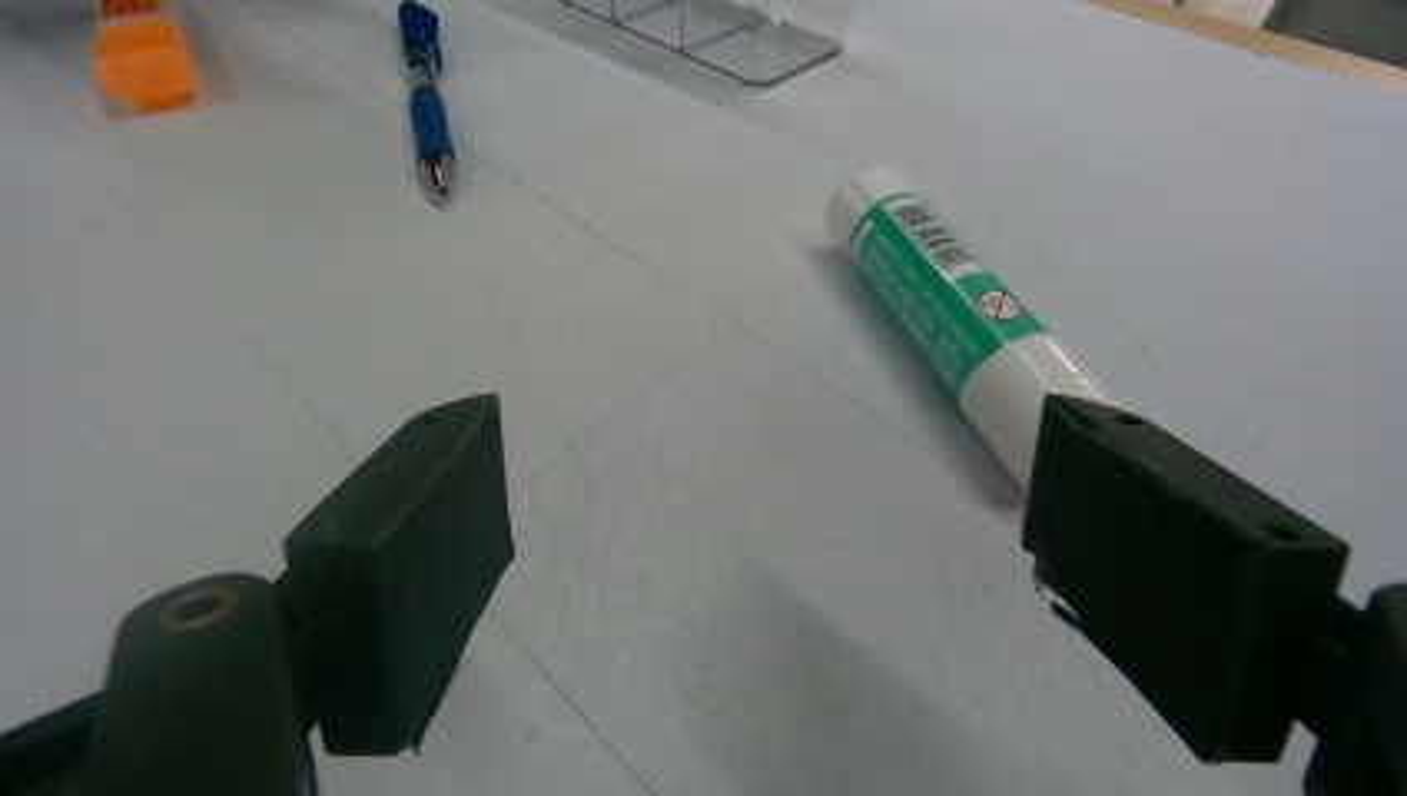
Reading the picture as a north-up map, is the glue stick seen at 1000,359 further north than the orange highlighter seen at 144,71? No.
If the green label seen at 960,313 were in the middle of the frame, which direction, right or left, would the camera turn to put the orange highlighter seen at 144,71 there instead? Left.
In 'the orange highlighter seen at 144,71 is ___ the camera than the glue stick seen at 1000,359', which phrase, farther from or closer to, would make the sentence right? Farther from.
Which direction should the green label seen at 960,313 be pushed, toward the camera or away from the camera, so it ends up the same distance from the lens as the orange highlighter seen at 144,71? Away from the camera.
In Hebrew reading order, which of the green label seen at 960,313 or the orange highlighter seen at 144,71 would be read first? The green label.
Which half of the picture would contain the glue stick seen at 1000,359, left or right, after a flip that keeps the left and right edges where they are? Right.
